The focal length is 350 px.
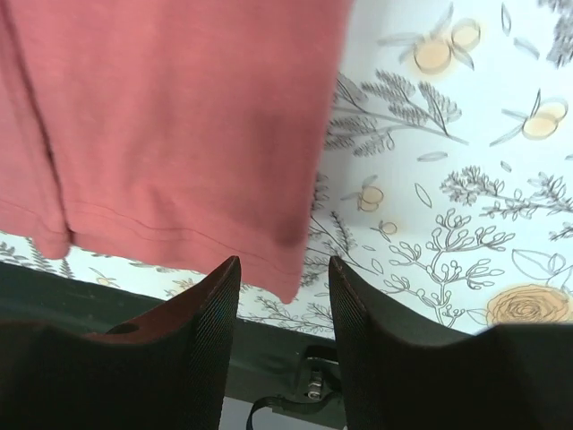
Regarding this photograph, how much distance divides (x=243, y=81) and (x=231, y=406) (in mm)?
291

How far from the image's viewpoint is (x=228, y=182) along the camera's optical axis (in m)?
0.16

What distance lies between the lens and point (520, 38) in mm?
110

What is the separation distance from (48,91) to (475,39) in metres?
0.17

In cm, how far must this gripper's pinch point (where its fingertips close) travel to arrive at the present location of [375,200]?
5.0

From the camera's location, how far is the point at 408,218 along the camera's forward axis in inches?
6.30

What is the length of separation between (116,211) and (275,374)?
0.555 feet

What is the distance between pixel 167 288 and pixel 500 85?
20.7 cm

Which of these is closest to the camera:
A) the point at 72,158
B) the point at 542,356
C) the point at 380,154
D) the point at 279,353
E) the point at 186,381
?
the point at 542,356

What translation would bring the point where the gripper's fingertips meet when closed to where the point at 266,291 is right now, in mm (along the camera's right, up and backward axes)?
(-11, -24, -62)

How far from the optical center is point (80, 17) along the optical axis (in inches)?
5.22

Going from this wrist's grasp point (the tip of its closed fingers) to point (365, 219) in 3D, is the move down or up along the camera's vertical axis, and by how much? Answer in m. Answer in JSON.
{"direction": "up", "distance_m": 0.019}

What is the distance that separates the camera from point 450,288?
0.18 meters

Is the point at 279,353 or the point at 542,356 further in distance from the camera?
the point at 279,353

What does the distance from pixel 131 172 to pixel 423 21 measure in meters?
0.14

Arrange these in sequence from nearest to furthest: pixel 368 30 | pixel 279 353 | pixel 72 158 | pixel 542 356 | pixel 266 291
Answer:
1. pixel 542 356
2. pixel 368 30
3. pixel 72 158
4. pixel 266 291
5. pixel 279 353

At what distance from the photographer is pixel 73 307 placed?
269mm

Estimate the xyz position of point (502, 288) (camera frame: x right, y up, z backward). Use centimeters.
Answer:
(10.9, -3.5, -17.5)

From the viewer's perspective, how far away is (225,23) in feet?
0.41

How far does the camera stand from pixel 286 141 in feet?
0.46

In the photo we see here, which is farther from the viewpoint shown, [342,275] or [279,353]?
[279,353]

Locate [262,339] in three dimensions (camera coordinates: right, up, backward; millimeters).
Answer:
(-17, -83, -244)

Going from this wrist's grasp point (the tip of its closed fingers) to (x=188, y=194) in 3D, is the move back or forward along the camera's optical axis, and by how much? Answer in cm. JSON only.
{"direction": "forward", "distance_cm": 2.6}

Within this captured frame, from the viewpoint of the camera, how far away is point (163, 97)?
146mm

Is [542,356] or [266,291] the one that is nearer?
[542,356]

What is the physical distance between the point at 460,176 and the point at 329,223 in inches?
2.38

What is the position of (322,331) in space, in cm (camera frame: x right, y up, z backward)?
(2.3, -7.2, -22.6)
